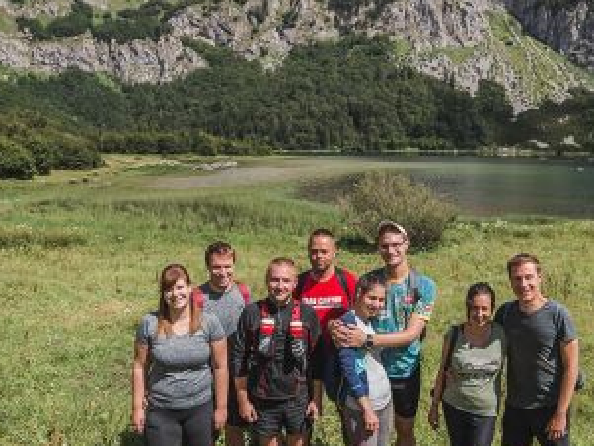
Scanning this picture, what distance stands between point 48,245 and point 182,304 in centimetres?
2694

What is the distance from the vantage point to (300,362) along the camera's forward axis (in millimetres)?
6705

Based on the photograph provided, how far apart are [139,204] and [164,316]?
154 feet

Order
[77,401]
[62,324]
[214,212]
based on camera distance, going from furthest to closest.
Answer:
[214,212], [62,324], [77,401]

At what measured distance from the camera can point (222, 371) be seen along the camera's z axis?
22.9ft

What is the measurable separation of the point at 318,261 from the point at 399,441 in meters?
2.53

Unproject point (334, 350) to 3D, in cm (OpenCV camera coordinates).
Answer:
(46, 147, 683)

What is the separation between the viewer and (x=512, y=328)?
6.39m

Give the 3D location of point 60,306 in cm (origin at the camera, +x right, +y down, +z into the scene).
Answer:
(-656, 235, 1751)

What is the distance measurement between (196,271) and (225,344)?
17015mm

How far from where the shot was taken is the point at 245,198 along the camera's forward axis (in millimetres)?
54544

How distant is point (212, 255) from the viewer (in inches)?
292

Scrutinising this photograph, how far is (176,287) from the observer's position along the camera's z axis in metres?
6.55

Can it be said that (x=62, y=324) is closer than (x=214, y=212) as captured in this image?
Yes

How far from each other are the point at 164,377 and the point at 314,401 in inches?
69.0

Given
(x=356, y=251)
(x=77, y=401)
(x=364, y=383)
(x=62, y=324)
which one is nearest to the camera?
(x=364, y=383)

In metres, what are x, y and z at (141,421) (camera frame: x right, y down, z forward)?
(-1.67, 2.18, 6.77)

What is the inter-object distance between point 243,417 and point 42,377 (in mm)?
6584

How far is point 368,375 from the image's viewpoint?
21.2 feet

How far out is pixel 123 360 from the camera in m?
13.0

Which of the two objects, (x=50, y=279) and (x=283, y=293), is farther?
(x=50, y=279)

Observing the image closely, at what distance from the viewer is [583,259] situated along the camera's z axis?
2611cm

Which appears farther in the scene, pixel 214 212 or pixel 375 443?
pixel 214 212
